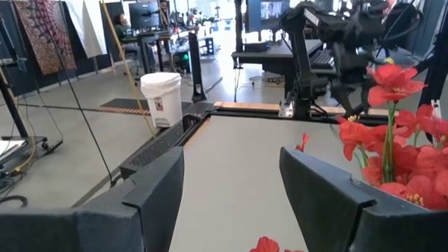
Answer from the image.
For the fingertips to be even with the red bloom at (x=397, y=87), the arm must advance 84mm.
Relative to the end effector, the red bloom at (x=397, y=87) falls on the right.
